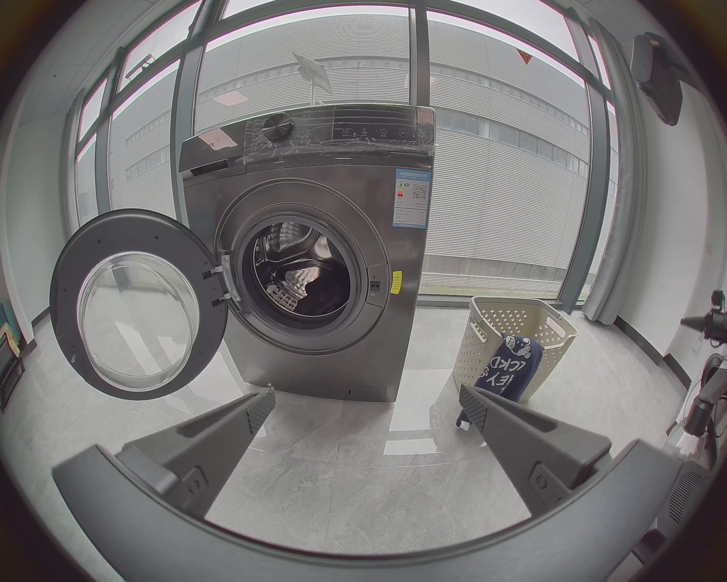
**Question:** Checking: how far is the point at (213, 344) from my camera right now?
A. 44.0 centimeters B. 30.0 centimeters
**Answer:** A

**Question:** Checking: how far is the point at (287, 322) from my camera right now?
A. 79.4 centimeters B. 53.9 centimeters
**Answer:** B

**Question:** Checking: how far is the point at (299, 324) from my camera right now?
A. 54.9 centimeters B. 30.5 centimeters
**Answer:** A

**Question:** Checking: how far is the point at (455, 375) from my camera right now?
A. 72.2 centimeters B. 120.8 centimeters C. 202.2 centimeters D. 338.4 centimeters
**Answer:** A

